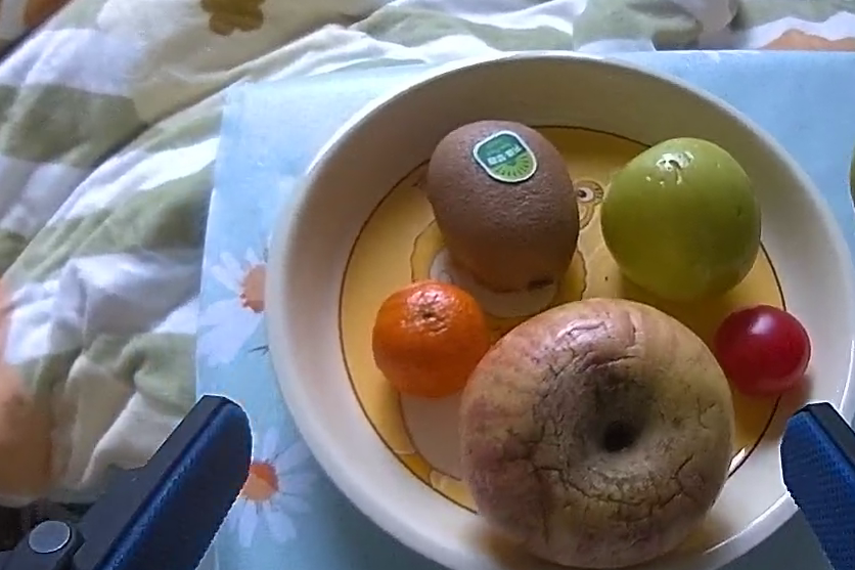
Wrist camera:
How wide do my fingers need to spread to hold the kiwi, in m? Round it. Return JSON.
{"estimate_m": 0.05}
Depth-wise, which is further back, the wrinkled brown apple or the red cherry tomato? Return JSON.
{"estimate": "red cherry tomato"}
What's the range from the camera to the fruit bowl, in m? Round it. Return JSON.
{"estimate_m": 0.22}
